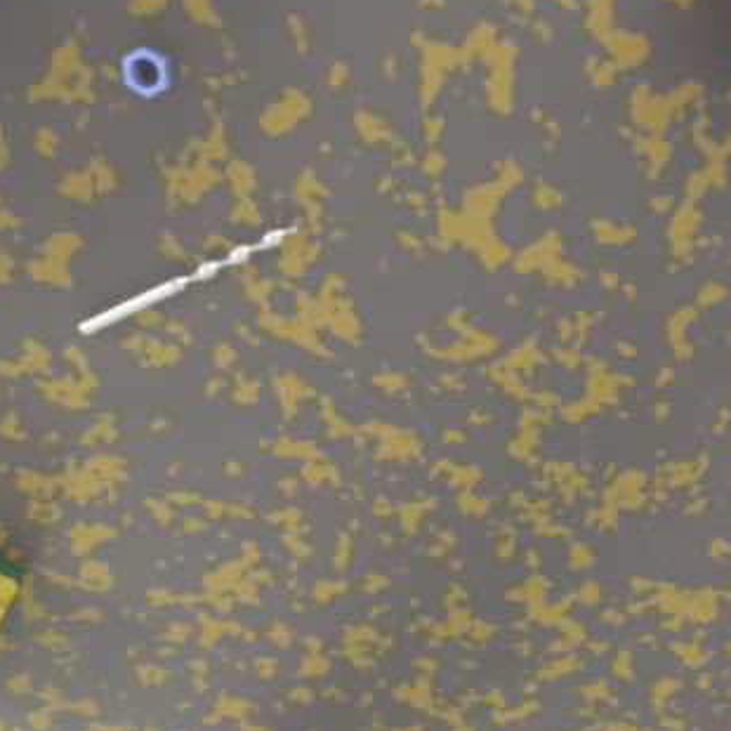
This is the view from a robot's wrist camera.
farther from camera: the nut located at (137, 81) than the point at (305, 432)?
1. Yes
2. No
2. No
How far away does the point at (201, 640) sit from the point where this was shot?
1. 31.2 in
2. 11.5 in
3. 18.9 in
2. 11.5 in
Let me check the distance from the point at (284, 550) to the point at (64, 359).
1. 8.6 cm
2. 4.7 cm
1. 8.6 cm
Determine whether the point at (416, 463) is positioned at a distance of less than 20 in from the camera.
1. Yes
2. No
1. Yes
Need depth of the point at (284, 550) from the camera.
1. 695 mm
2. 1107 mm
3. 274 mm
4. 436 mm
3. 274 mm
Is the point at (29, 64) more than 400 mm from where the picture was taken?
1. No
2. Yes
1. No
